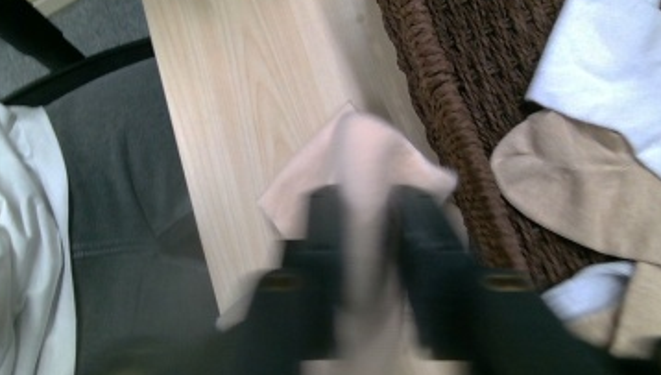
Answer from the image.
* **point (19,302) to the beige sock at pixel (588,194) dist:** 0.402m.
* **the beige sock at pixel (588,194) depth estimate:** 0.213m.
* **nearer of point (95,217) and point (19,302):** Point (19,302).
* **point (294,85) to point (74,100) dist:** 0.267m.
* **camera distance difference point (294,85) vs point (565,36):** 0.045m.
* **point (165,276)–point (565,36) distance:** 0.370m.
